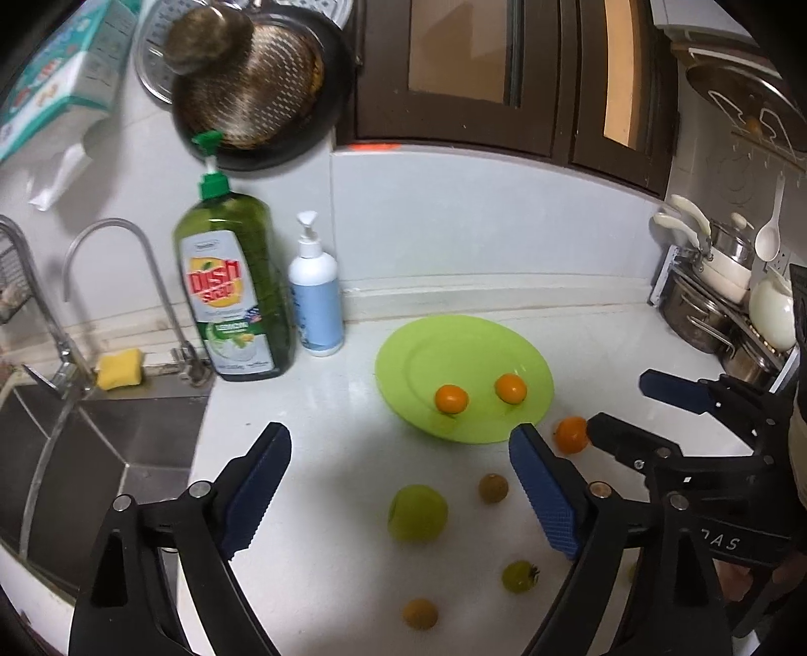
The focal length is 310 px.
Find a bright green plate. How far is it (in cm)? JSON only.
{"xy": [466, 351], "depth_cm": 41.4}
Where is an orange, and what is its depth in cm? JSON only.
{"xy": [570, 433], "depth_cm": 27.7}
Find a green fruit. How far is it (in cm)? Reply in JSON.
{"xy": [418, 511], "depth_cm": 20.6}
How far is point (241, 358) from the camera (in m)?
0.332
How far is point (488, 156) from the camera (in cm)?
38.0
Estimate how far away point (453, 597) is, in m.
0.182
